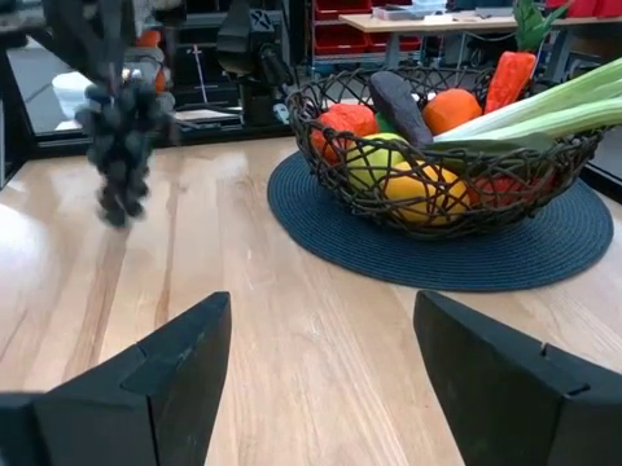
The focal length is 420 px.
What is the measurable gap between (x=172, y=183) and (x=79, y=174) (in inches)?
5.52

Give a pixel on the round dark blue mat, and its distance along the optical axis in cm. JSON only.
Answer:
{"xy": [450, 246], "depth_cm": 40.3}

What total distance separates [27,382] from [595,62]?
141.43 inches

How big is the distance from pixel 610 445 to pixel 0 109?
2.233 ft

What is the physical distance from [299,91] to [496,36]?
2.787 meters

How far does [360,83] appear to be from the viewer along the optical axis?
547 millimetres

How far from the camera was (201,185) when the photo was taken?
51.6 cm

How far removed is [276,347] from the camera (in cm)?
30.2

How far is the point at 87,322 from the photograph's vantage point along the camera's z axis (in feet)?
1.038

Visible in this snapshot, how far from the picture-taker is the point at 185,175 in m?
0.541

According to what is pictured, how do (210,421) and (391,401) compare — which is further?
(391,401)

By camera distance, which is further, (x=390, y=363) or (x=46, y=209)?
(x=46, y=209)

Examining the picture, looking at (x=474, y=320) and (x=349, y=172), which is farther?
(x=349, y=172)

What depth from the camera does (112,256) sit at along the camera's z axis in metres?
0.391

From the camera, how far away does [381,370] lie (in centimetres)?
28.7

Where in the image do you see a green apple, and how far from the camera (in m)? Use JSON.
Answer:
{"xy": [380, 158], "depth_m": 0.351}

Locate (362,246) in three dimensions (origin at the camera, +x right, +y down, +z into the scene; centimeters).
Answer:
(4.8, 1.3, 40.5)

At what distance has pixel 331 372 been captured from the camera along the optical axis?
284 millimetres

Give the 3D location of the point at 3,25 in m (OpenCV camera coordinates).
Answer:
(-0.266, -0.180, 0.340)
